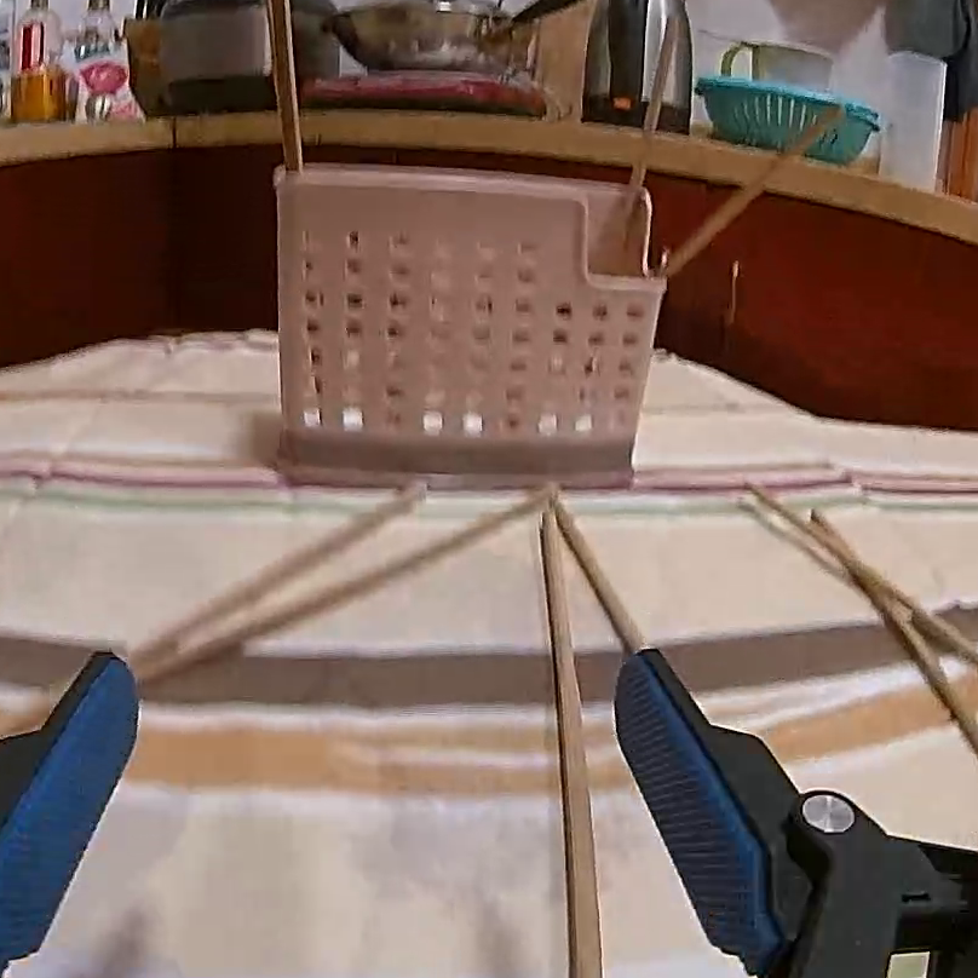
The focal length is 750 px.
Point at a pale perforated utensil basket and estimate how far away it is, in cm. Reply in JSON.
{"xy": [462, 324], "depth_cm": 32.8}
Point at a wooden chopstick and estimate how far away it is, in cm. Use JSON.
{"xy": [576, 817], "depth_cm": 18.7}
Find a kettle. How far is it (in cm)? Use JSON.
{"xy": [637, 9], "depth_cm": 74.4}
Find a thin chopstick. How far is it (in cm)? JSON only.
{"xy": [483, 527], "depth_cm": 32.8}
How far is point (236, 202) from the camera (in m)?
0.960
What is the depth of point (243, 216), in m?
0.965
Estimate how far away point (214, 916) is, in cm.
15.6
